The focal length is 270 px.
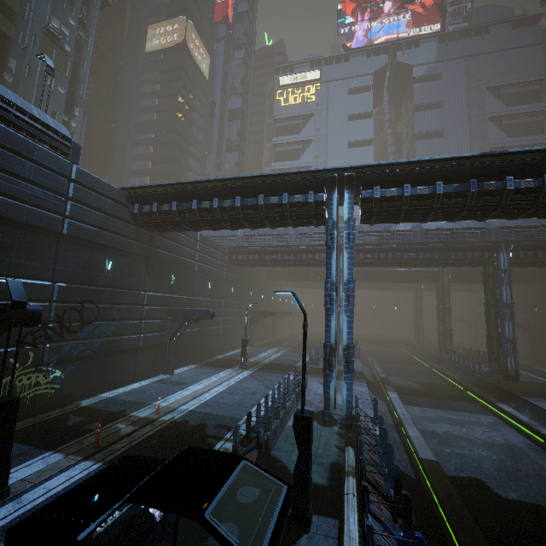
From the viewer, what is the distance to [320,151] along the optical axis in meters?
57.1

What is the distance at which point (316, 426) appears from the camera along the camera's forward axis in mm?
12359

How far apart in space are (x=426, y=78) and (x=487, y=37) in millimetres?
12215

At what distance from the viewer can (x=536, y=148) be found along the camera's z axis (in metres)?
11.1

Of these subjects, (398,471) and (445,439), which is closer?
(398,471)

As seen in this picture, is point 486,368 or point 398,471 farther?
point 486,368

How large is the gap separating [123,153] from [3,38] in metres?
23.7

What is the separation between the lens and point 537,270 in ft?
117

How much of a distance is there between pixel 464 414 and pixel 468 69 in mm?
63187

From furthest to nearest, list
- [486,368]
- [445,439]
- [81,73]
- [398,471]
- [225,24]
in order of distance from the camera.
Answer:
[225,24] > [81,73] > [486,368] > [445,439] > [398,471]

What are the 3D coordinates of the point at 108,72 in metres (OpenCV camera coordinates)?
(-28.65, -35.05, 47.62)

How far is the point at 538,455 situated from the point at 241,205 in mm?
18891

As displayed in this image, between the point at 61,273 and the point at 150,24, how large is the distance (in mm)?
62027

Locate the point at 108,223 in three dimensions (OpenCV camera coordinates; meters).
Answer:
(-9.41, -2.86, 15.64)

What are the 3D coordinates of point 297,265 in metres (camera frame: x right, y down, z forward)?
(2.73, -0.81, 30.64)

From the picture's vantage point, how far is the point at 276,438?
10656 mm

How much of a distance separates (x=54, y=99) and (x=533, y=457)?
43.8 m

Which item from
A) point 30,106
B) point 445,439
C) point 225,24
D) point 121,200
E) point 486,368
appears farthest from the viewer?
point 225,24

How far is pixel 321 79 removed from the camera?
59406 mm

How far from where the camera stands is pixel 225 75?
192ft

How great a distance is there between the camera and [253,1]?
65.4m

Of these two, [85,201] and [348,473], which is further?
[85,201]

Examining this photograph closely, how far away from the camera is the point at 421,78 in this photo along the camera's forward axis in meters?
53.9
